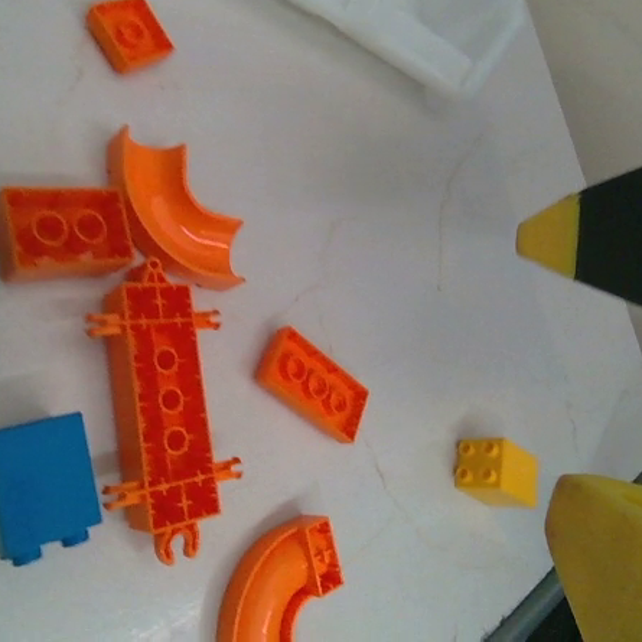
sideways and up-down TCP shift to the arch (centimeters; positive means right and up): (1, -15)
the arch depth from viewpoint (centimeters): 25
